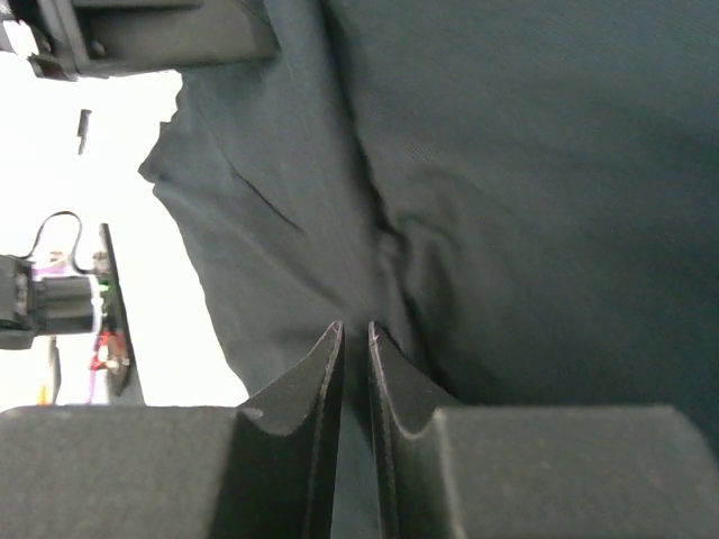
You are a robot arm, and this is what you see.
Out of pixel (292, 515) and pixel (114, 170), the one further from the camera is pixel (114, 170).
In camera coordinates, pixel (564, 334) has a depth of 4.4 in.
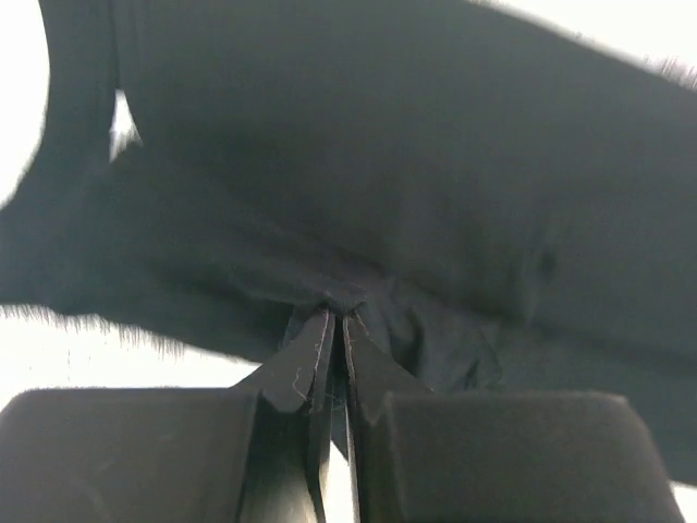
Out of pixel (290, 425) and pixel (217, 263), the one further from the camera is pixel (217, 263).
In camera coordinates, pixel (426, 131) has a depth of 8.2 in.
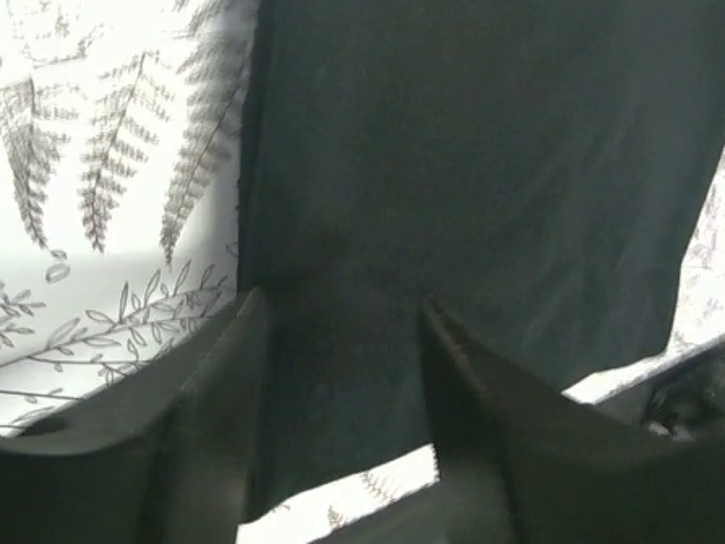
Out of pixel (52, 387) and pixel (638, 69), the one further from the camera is pixel (638, 69).
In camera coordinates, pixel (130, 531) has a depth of 2.6 in.
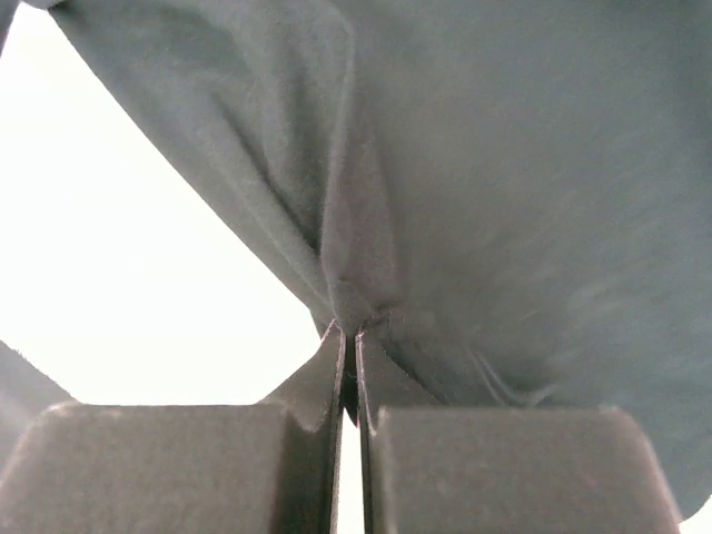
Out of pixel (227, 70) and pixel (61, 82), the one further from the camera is pixel (61, 82).
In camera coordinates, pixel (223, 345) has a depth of 9.9 in.
